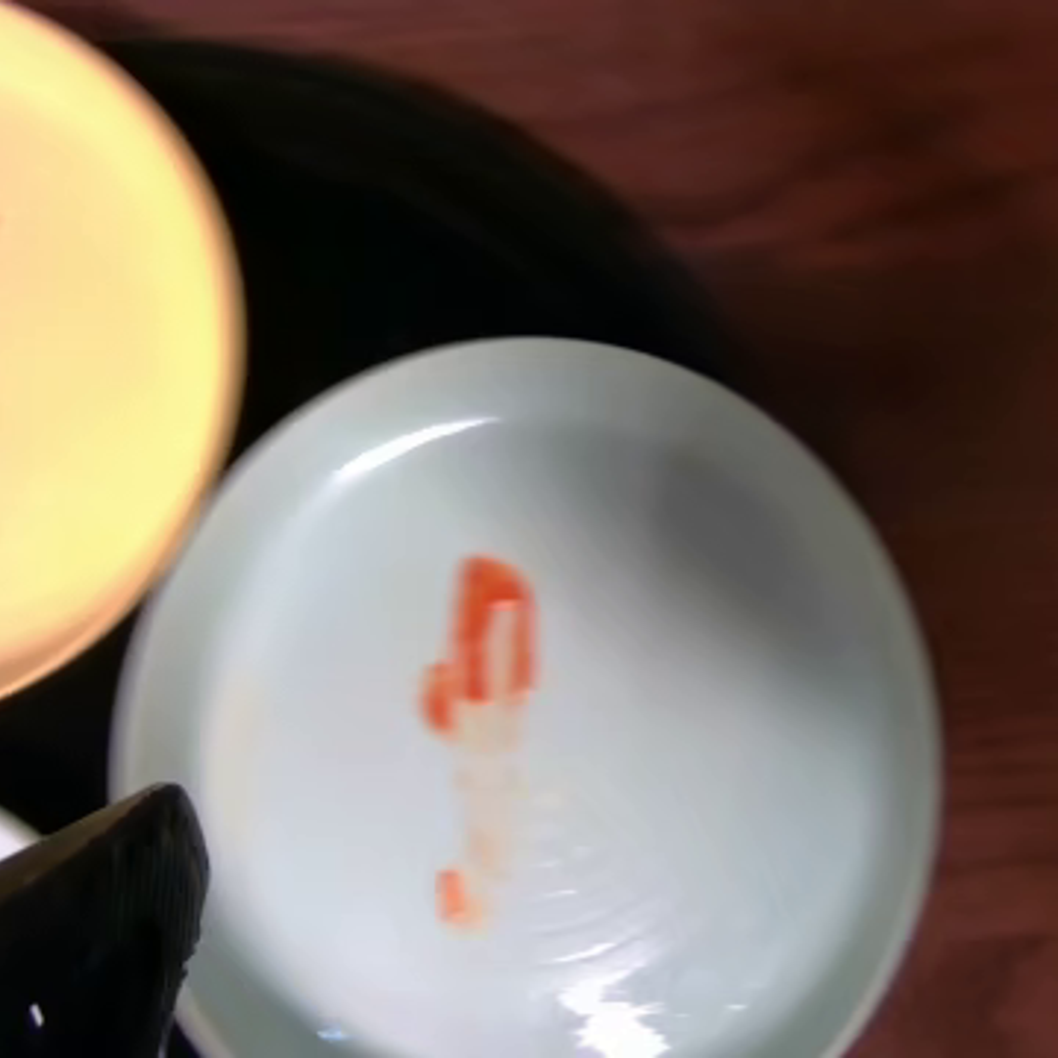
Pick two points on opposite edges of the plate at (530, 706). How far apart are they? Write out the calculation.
Real size ~ 18.7 cm
Opposite edges: (121, 697), (933, 697)
Size in pixels = 933 - 121 = 812 px
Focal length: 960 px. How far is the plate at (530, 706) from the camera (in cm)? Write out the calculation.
Distance = focal length * real size / size in pixels = 960 * 18.7 / 812 = 22.1 cm
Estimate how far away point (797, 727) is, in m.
0.222
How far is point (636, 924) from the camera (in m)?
0.223
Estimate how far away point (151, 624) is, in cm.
22.3
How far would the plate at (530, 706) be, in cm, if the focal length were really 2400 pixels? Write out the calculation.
Distance = focal length * real size / size in pixels = 2400 * 18.7 / 812 = 55.3 cm
